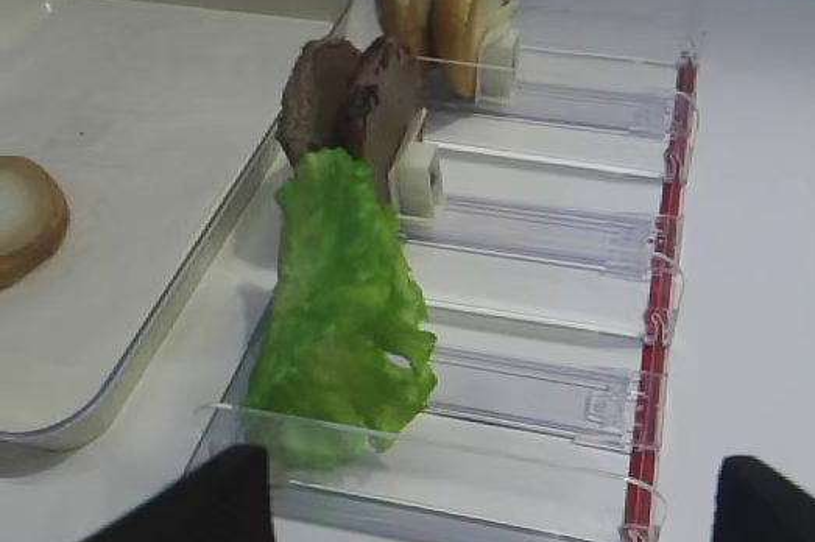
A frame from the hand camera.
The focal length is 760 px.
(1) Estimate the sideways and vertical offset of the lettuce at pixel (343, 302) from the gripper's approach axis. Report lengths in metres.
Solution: 0.057 metres to the left / 0.024 metres down
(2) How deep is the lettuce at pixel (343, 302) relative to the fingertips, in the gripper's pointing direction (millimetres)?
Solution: About 159 millimetres
